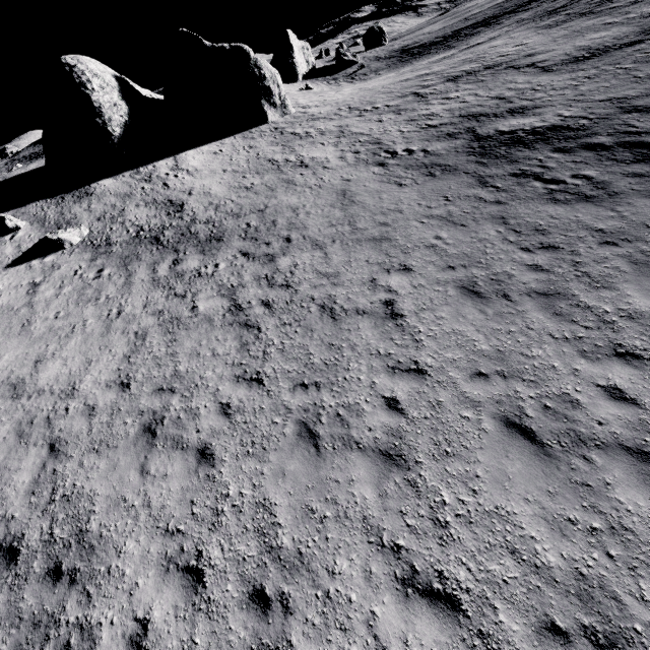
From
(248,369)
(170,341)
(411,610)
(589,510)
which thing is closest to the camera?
(411,610)

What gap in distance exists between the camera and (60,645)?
528 cm

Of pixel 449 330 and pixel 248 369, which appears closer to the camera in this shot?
pixel 449 330

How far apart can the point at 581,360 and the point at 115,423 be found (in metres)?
11.1

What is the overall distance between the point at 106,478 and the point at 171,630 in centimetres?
362

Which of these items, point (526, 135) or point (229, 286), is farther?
point (526, 135)

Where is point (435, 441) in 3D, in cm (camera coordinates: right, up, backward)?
(215, -227, -634)

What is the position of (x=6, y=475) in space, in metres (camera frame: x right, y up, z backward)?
(-7.77, -3.68, -7.93)

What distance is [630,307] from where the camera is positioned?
7340 millimetres

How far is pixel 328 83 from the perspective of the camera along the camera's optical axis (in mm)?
58844

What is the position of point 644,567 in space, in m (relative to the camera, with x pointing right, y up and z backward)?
(4.31, -3.27, -4.39)

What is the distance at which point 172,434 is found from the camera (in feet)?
25.9

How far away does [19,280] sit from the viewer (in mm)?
15078

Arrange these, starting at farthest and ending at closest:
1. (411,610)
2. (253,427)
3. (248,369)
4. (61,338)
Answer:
(61,338) → (248,369) → (253,427) → (411,610)

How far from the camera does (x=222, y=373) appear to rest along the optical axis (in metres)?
9.05

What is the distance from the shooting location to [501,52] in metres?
28.7

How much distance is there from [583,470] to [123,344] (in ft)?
41.0

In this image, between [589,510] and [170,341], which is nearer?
[589,510]

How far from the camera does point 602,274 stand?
8219mm

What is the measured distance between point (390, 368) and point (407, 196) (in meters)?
9.32

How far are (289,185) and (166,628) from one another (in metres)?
18.1

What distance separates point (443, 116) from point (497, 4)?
67.6 metres

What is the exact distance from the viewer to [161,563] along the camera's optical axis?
231 inches
